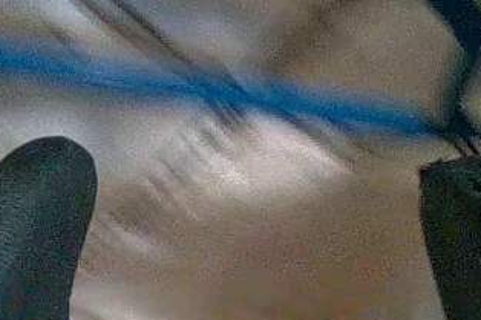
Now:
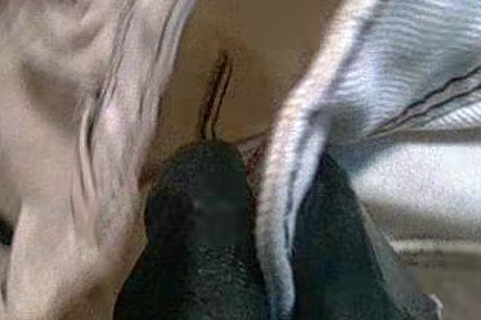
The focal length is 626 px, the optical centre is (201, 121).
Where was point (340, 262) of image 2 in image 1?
on the gripper
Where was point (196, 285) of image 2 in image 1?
on the gripper
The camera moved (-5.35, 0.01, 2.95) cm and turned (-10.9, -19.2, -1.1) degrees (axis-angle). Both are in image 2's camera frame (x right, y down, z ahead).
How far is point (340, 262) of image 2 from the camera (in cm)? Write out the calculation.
Same point in image 1: it moves with the camera, so can't triangulate
Depth by eye ≈ 6.4 cm
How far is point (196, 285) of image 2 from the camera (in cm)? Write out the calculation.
Same point in image 1: it moves with the camera, so can't triangulate
Depth by eye ≈ 6.1 cm
